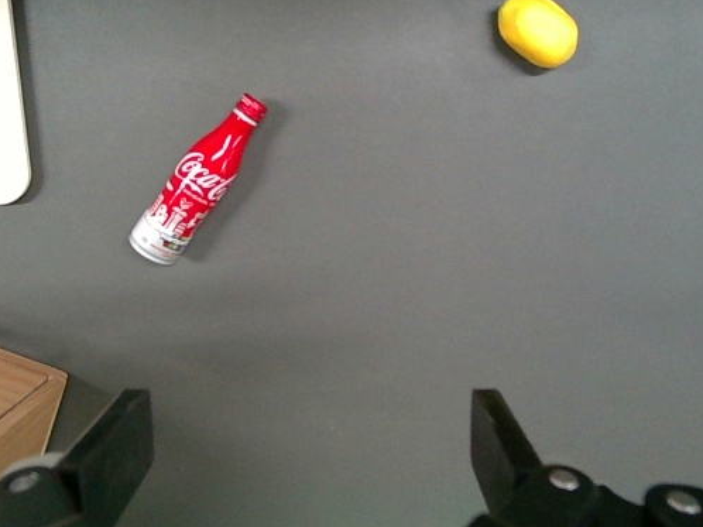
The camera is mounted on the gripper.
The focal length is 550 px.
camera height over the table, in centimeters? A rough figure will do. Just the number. 56
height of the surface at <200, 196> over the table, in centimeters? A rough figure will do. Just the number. 5
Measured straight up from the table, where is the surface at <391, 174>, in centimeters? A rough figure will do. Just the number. 0
